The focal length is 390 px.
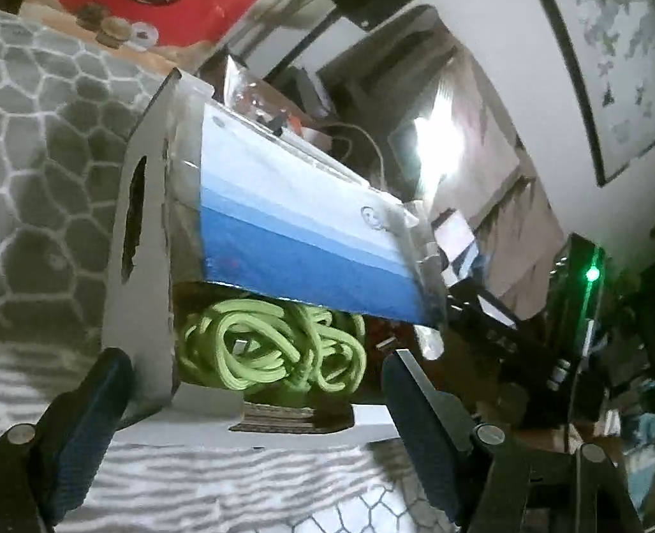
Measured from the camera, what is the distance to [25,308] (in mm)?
127

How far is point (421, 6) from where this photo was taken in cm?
100.8

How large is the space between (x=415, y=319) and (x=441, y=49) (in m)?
1.039

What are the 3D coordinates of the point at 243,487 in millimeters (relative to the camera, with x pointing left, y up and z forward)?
(37, -108, 168)

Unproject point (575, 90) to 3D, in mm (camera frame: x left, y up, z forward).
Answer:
(-1161, 754, 1396)

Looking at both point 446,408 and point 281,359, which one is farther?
point 281,359

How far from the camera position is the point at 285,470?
0.630 ft

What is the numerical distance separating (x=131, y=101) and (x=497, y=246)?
1593 mm

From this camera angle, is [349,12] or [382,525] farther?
[349,12]

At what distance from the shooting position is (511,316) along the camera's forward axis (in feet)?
2.236

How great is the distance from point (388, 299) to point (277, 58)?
1075mm

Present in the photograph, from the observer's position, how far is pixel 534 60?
1.237 metres

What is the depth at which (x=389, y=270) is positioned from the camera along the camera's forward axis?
0.771 ft

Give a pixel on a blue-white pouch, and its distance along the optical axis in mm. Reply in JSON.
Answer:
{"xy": [298, 222], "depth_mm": 189}

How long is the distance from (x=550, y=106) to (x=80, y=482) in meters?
1.891

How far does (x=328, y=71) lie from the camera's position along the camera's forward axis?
3.746 feet

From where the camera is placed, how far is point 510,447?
7.2cm

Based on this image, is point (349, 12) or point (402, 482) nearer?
point (402, 482)
